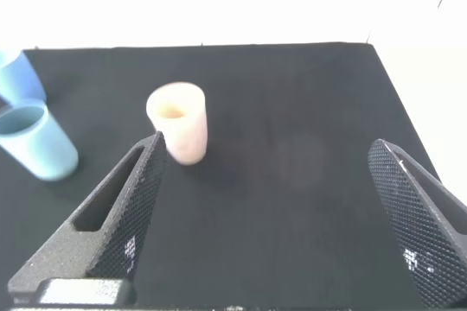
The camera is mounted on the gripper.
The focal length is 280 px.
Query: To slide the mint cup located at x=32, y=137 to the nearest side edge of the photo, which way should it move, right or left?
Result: Left.
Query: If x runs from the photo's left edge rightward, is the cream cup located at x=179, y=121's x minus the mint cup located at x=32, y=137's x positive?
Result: Yes.
